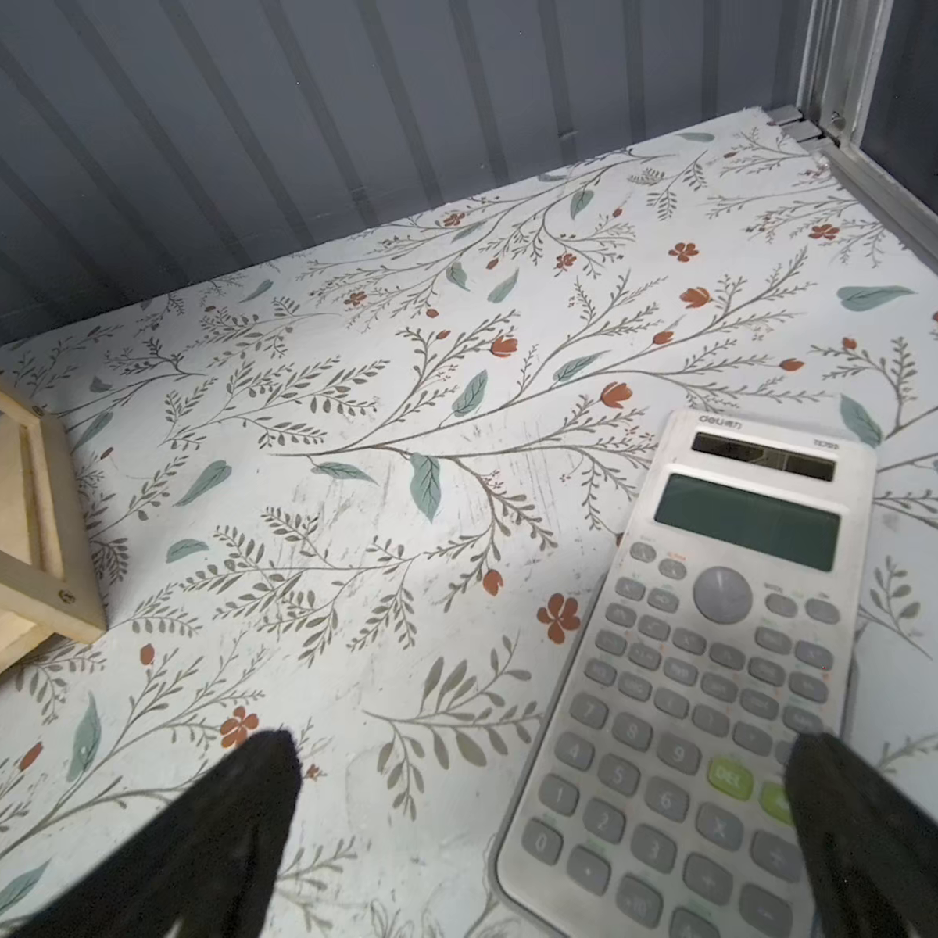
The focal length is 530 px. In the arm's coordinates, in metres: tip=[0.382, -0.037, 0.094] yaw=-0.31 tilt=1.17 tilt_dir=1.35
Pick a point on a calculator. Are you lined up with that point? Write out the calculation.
Calculator: at (645, 838)
Where the gripper would land, going straight down: (598, 822)
Gap right in the picture ≈ 0.013 m
Gap up in the picture ≈ -0.004 m
Picture right, in the arm's axes = (cos(yaw), sin(yaw)) = (cos(-0.31), sin(-0.31)) = (0.952, -0.305)
Picture up, in the arm's axes = (-sin(yaw), cos(yaw)) = (0.305, 0.952)
Move = gap right · picture right + gap up · picture up = 0.013 · (0.952, -0.305) + (-0.004) · (0.305, 0.952) = (0.011, -0.008) m
Target = tip + move = (0.382, -0.037) + (0.011, -0.008) = (0.393, -0.045) m
Length of the move = √(0.011² + (-0.008)²) = 0.014 m
Lined up (within 0.02 m)? 0.014 < 0.02, so yes
